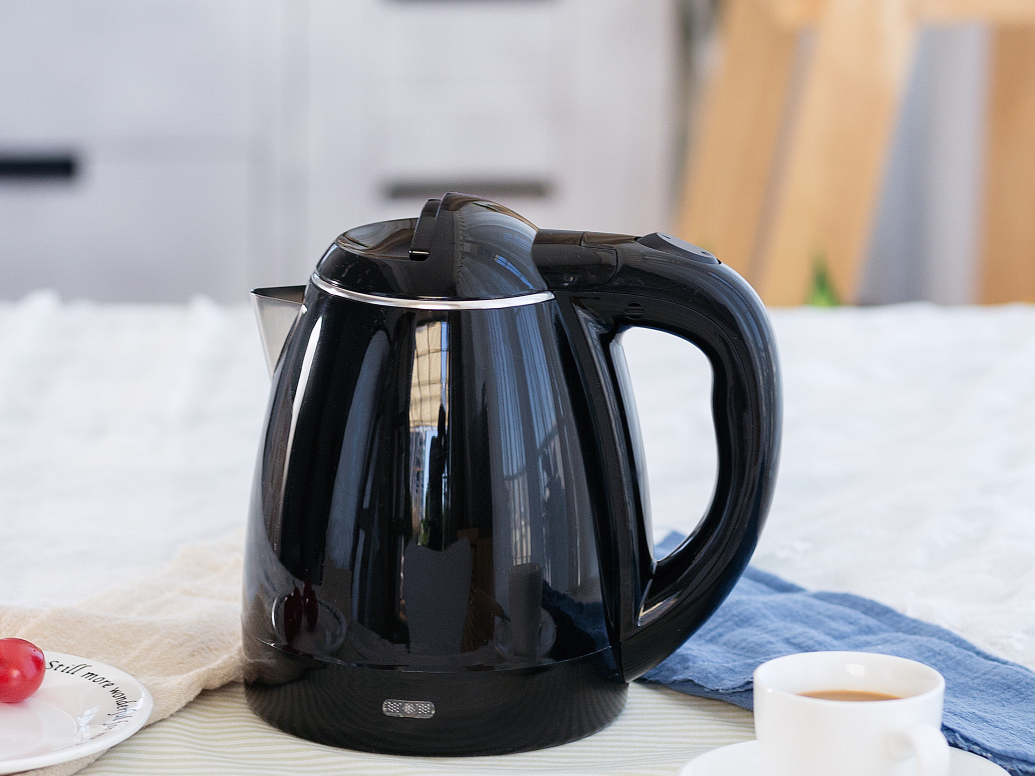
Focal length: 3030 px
I'm curious how wide the black electric kettle is. I need it in centimetres. Answer in a sentence.
I'd put it at 20.0 cm.
Tell me how far into the scene the kettle lid sits, measured from the camera. I need it in centimetres. Tell me briefly.
117.7 cm from the camera.
What's the range from the camera to the black electric kettle (centimetres)? Tell me briefly.
Depth: 115.9 cm.
how far is the kettle lid @ (438, 256) from the black electric kettle @ (485, 480) in real life
I need it in centimetres. Tell me briefly.
approx 8.9 cm
